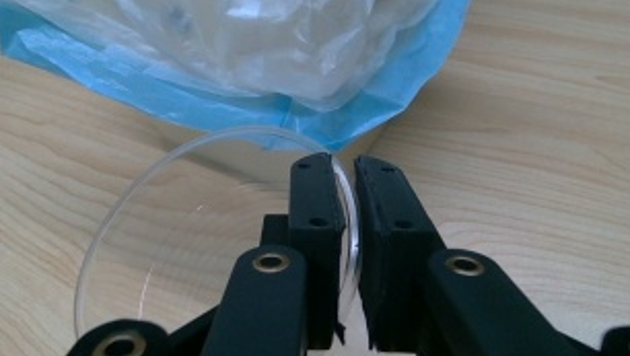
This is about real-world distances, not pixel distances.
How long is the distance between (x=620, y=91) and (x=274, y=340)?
286mm

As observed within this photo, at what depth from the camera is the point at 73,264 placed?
0.24 m

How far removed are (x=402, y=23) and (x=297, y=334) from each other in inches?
6.32

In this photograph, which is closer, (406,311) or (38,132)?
(406,311)

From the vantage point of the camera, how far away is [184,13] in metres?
0.15

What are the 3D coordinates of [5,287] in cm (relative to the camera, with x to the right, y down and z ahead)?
(-16.4, 5.8, 23.3)

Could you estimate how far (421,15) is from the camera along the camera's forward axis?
7.89 inches

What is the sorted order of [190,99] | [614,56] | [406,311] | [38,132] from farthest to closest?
[38,132], [614,56], [190,99], [406,311]

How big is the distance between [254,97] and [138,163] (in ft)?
0.47

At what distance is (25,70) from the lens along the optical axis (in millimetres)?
366

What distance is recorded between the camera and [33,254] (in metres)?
0.24

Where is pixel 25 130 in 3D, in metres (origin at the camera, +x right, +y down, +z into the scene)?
(-0.209, -0.034, 0.315)

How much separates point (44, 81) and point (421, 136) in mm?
300

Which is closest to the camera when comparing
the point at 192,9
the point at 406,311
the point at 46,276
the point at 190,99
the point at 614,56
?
the point at 406,311

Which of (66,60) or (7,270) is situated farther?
(7,270)

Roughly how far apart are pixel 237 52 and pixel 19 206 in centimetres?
20.5

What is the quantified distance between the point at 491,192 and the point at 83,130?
0.27 metres

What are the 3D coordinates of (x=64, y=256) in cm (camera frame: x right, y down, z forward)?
(-13.6, 4.3, 24.1)

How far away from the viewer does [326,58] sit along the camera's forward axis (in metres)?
0.14

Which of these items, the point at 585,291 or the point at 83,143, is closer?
the point at 585,291

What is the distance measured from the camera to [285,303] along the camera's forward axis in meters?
0.06

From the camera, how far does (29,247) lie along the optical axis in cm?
24.7

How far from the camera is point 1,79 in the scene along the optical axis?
364 millimetres
